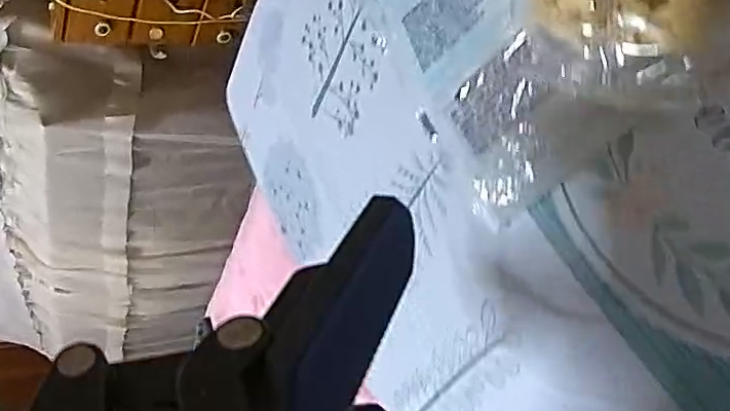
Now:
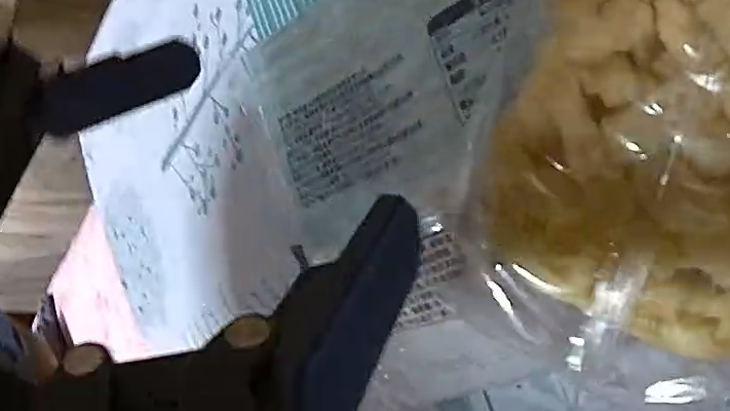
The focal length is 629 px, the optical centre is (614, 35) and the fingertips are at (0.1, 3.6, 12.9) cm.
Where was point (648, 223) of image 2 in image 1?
out of view
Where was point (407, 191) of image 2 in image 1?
[491, 26]
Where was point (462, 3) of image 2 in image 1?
out of view
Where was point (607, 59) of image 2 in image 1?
out of view
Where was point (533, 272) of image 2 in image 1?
[559, 26]
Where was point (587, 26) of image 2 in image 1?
out of view
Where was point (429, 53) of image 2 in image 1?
out of view
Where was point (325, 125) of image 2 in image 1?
[435, 10]
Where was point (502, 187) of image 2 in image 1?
out of view
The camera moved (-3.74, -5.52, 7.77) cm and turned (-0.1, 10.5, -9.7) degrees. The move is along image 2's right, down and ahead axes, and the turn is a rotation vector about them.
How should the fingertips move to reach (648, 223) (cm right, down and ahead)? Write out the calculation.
In image 1: out of view, so can't triangulate
Estimated depth: about 10.7 cm
Right of the camera = (x - centre x) * depth / focal length = (648 - 614) * 10.7 / 629 = 0.6 cm
Down from the camera = (y - centre y) * depth / focal length = (223 - 35) * 10.7 / 629 = 3.2 cm
Offset = (right, down, depth) - fingertips = (0.6, 3.2, 10.7) - (0.1, 3.6, 12.9) = (0.5, -0.4, -2.2) cm
Between the fingers? yes
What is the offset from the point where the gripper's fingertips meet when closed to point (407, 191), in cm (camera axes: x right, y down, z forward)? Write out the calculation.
In image 1: (491, 26)
Lens distortion: significant, but it mostly cancels in the depth
Without the rotation = (491, 26) rotated by (0.1, -10.5, 9.7) degrees = (370, -7)
Shift in y = -7 - 191 = -198 px
Pixels from centre = -7 - 35 = -42 px
Depth = (focal length * move down - pixels from centre * move ahead) / shift = (629 * (-5.52) - (-42) * 7.77) / (-198) = (-3472.08 - (-326.34)) / (-198) = -3145.74 / (-198) = 15.9 cm
Right of the camera: about -5.6 cm
Down from the camera: about 4.2 cm
Offset = (right, down, depth) - fingertips = (-5.6, 4.2, 15.9) - (0.1, 3.6, 12.9) = (-5.7, 0.6, 3.0) cm
Between the fingers? no
